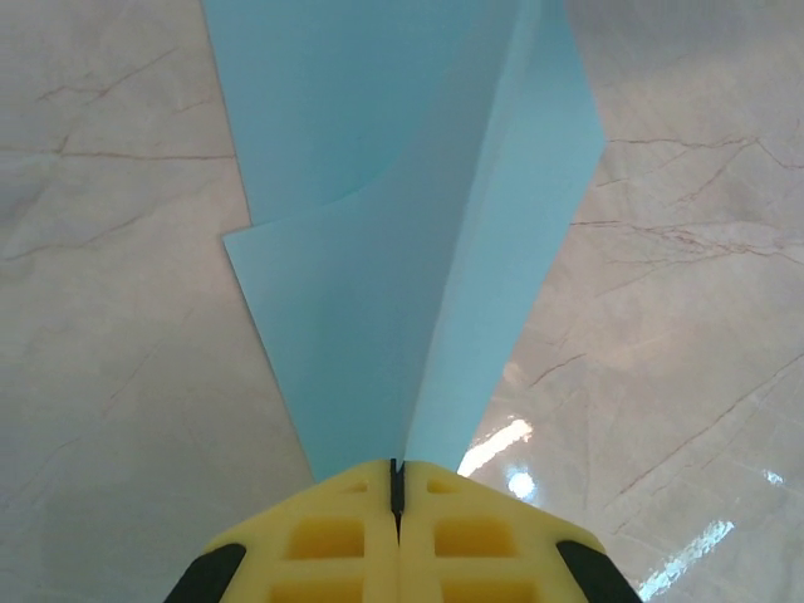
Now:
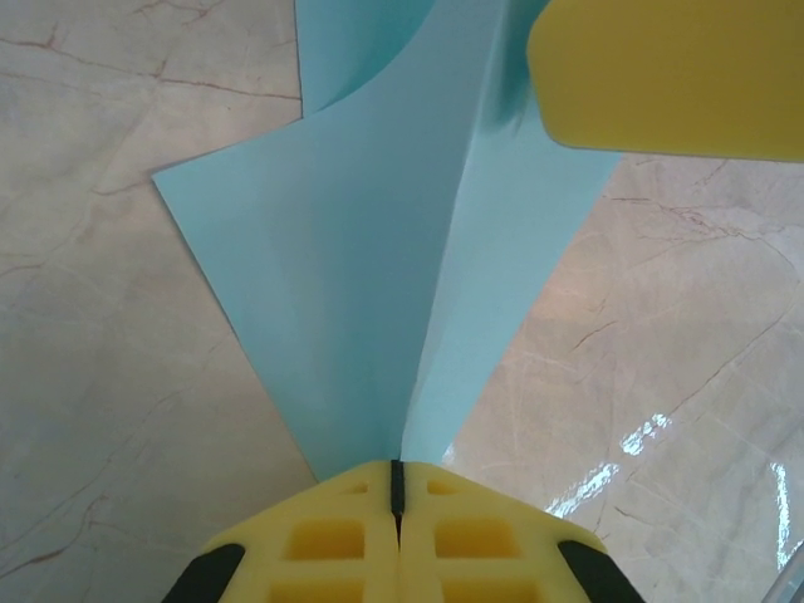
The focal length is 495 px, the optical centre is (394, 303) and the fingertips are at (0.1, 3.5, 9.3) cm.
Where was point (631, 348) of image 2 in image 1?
[607, 382]
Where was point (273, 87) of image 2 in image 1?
[173, 149]
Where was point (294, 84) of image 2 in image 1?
[195, 145]
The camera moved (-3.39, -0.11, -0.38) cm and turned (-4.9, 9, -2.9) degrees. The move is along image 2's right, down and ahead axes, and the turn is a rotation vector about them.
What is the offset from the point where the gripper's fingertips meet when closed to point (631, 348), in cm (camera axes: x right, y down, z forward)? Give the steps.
Match in image 1: (607, 382)
Lens distortion: small
Without the rotation = (607, 382) rotated by (4.9, -9, 2.9) degrees = (515, 344)
Shift in x = 515 - 631 = -116 px
Pixels from centre = 515 - 394 = 121 px
Depth = (focal length · move right - pixels from centre · move ahead) / shift = (495 · (-3.39) - 121 · (-0.38)) / (-116) = (-1678.05 - (-45.98)) / (-116) = -1632.07 / (-116) = 14.1 cm
Right of the camera = (x - centre x) · depth / focal length = (631 - 394) · 14.1 / 495 = 6.8 cm
Down from the camera = (y - centre y) · depth / focal length = (348 - 303) · 14.1 / 495 = 1.3 cm
Offset = (right, down, depth) - fingertips = (6.8, 1.3, 14.1) - (0.1, 3.5, 9.3) = (6.7, -2.2, 4.8) cm
Between the fingers? no
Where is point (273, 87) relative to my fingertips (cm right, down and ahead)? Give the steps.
Match in image 1: (173, 149)
Lens distortion: small
Without the rotation = (173, 149) rotated by (4.9, -9, 2.9) degrees = (73, 70)
Shift in x = 73 - 273 = -200 px
Pixels from centre = 73 - 394 = -321 px
Depth = (focal length · move right - pixels from centre · move ahead) / shift = (495 · (-3.39) - (-321) · (-0.38)) / (-200) = (-1678.05 - 121.98) / (-200) = -1800.03 / (-200) = 9.0 cm
Right of the camera = (x - centre x) · depth / focal length = (273 - 394) · 9.0 / 495 = -2.2 cm
Down from the camera = (y - centre y) · depth / focal length = (87 - 303) · 9.0 / 495 = -3.9 cm
Offset = (right, down, depth) - fingertips = (-2.2, -3.9, 9.0) - (0.1, 3.5, 9.3) = (-2.3, -7.4, -0.3) cm
Between the fingers? no
